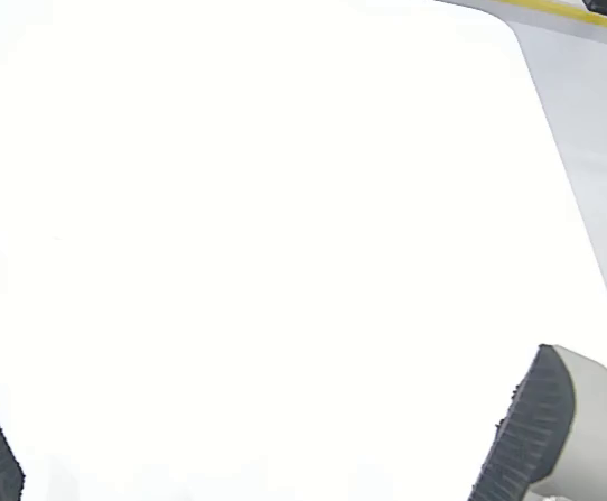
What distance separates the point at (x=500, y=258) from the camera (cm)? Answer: The camera is 27.9 cm from the point at (x=500, y=258).
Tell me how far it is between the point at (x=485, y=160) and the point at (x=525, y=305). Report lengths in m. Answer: Roughly 0.103 m in a straight line.
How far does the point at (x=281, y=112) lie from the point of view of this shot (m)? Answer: The point at (x=281, y=112) sits about 0.325 m away.
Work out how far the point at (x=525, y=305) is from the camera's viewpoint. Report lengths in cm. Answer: Estimated at 26.1 cm.
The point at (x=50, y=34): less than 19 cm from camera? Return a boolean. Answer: false
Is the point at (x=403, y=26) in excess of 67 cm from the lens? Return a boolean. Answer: false
